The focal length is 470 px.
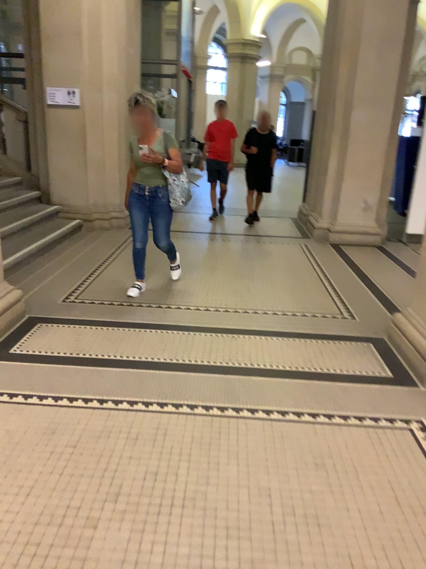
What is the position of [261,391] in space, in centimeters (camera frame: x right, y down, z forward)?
(28, 64, 269)

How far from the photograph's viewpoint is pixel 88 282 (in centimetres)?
438

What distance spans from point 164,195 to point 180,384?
1.90m

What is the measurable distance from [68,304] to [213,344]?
133 cm

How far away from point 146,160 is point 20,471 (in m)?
2.71

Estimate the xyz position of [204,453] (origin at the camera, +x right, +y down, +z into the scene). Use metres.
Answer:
(-0.04, 0.79, 2.13)

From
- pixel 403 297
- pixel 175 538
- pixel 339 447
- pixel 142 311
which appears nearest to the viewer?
pixel 175 538

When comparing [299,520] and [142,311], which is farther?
[142,311]

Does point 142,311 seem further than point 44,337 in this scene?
Yes

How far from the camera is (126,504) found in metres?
1.82

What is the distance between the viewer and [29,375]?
2.74 meters

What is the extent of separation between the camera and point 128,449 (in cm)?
213

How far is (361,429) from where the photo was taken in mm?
2383

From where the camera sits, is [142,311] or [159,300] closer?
[142,311]

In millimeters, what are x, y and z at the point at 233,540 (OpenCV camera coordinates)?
(74, 929, 1675)

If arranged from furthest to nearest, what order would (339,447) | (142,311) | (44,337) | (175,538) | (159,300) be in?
(159,300), (142,311), (44,337), (339,447), (175,538)

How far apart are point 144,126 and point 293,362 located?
234 centimetres

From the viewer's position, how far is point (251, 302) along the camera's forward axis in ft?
13.4

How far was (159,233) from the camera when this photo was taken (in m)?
4.15

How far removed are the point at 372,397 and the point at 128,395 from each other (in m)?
1.37

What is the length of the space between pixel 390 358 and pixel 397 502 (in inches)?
53.1

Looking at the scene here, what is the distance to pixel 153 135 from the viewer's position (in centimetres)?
398

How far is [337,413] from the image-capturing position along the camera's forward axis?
250 cm
